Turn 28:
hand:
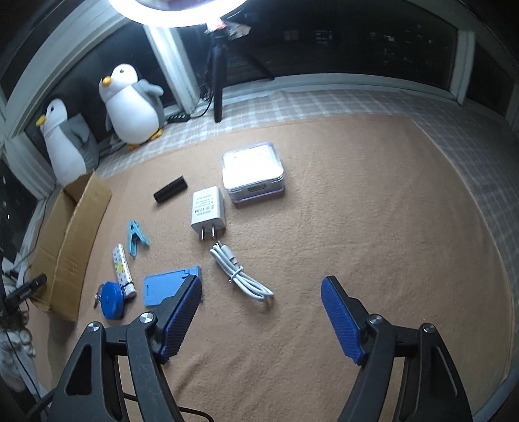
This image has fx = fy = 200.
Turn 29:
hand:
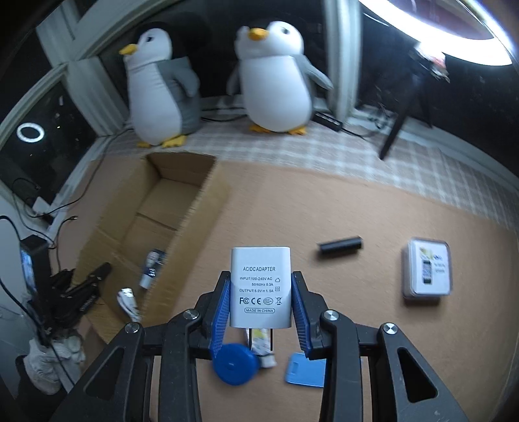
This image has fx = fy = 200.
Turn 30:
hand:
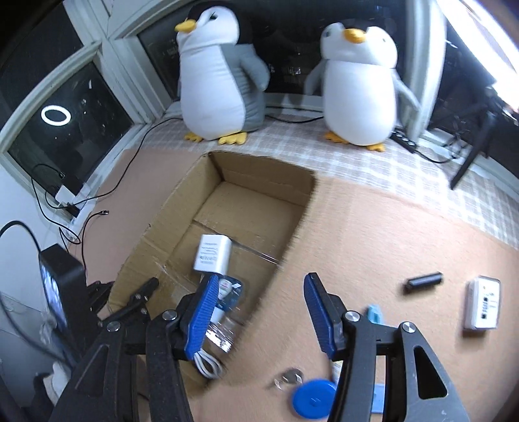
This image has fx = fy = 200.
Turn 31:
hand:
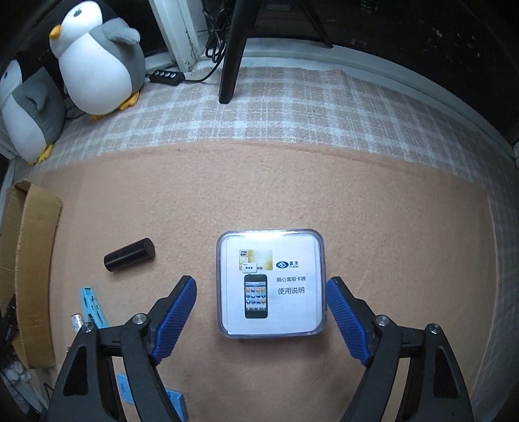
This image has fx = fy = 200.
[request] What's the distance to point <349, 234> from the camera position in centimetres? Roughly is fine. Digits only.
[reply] 15
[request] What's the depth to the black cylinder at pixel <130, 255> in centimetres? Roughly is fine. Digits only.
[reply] 14
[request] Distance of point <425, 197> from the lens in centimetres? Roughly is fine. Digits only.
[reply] 15
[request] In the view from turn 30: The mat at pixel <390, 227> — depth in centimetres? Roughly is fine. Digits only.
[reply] 22
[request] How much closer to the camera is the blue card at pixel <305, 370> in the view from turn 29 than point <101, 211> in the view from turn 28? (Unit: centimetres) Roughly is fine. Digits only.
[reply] 11
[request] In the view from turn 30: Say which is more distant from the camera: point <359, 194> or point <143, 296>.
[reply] point <359, 194>
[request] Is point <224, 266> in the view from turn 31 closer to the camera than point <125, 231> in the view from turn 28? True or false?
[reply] true
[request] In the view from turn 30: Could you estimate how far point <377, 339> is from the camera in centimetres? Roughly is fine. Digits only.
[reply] 6
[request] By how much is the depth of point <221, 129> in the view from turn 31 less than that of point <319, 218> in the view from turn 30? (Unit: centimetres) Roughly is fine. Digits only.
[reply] 7
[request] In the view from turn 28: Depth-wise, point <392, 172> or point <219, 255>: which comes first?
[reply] point <219, 255>
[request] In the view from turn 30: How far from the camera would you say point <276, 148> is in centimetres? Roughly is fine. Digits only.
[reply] 33
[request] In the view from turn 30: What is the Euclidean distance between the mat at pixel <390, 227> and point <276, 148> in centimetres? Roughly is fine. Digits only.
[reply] 23
